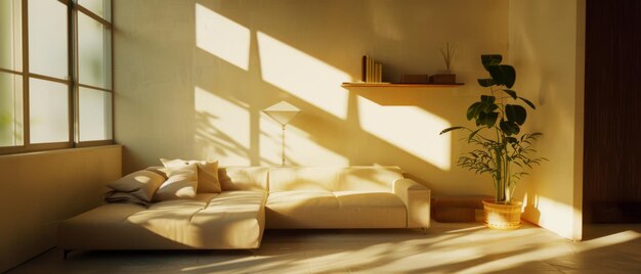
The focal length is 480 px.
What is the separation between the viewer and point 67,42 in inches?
197

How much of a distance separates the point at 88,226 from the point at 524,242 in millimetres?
4108

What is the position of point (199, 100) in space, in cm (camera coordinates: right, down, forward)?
(-155, -47, 611)

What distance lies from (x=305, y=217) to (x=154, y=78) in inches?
108

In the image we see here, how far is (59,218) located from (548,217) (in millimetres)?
5091

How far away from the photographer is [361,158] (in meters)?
6.23

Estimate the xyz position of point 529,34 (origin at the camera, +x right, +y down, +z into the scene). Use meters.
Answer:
(2.52, -1.24, 5.75)

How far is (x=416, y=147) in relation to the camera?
20.5ft

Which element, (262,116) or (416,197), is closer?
(416,197)

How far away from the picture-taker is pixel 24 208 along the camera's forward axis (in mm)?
3969

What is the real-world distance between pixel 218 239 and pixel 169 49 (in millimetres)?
2964

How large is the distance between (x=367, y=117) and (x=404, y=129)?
1.72 ft

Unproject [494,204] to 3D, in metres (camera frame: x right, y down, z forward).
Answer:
(1.99, 0.78, 5.47)

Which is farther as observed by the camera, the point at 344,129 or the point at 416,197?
the point at 344,129

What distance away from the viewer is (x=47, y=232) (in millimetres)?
4320

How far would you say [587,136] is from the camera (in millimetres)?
5875

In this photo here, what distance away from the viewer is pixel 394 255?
428 centimetres

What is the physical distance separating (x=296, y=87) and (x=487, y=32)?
2633 mm

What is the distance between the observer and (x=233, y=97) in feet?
20.1

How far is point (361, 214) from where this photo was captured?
16.3ft
